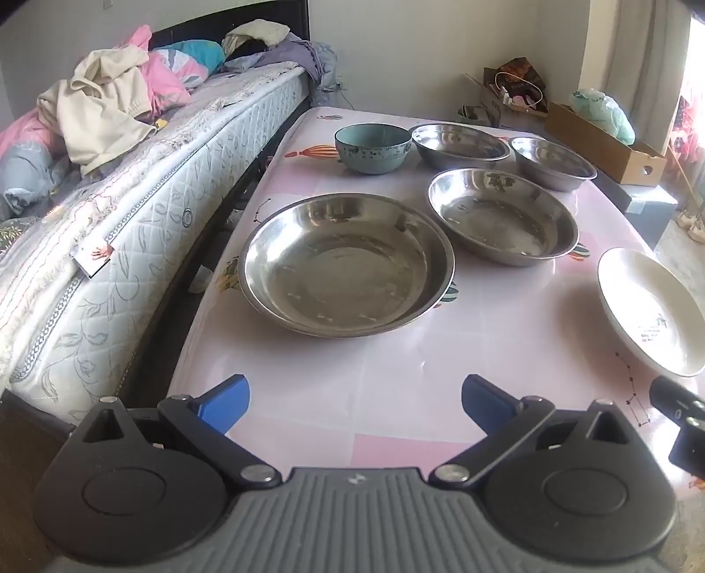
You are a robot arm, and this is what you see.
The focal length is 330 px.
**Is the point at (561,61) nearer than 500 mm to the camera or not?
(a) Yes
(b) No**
(b) No

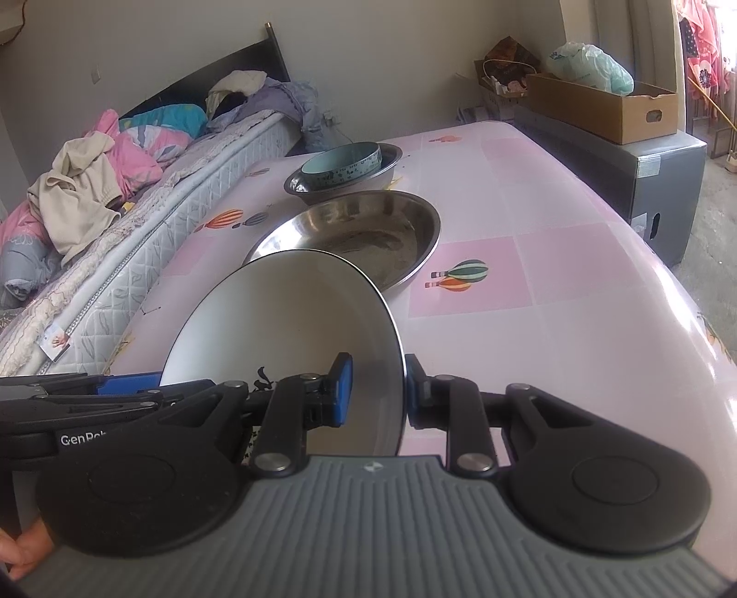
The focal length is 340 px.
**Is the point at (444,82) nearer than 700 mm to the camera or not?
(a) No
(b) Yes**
(a) No

